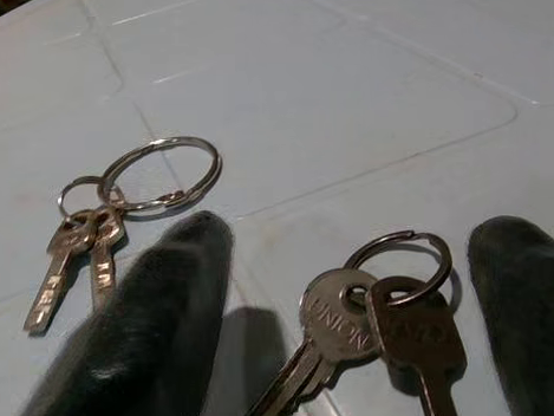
> How far away from the viewer does the keys at [390, 336] sit?
96 millimeters
> How far away from the viewer does the spot at [346, 342] sit?
101 millimeters
> How far away from the viewer does the spot at [255, 294] sit?
118 millimeters
